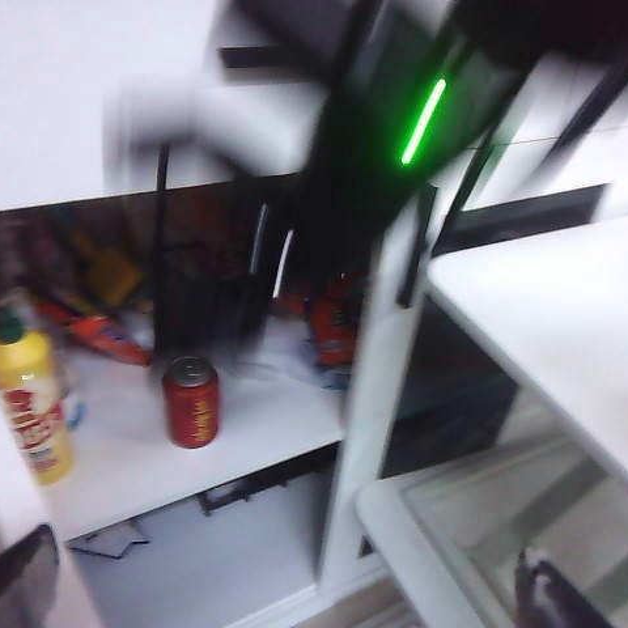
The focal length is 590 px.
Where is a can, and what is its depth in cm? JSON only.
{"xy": [190, 380], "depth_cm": 70.3}
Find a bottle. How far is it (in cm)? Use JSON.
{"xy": [18, 353], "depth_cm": 58.5}
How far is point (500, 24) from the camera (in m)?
0.202
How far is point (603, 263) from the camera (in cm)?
65.5
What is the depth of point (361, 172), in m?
0.243
